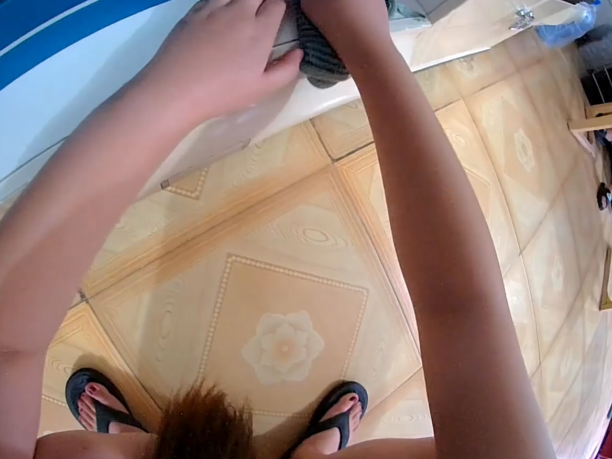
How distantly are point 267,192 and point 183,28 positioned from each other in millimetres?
363

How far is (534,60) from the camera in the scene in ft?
3.123

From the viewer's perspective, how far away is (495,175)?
0.776 m

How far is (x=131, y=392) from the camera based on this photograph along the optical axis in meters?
0.421

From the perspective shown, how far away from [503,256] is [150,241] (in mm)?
853

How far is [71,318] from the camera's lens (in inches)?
15.79

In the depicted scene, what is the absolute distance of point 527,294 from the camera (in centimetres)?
79.2

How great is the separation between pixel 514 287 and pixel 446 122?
49.2 cm

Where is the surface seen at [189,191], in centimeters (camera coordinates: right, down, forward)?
(-18.3, -6.1, 48.4)

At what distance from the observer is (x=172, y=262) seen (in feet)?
1.534

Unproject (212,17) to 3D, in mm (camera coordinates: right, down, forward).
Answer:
(-61, -150, 184)

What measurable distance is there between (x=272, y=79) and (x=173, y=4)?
4.28 inches

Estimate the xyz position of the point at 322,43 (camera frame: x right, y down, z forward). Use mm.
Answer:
(17, -155, 239)

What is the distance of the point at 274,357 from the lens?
531 millimetres

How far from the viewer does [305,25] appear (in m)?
0.236

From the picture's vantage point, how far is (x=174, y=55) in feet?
0.576

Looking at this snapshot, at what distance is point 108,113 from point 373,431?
0.725 m
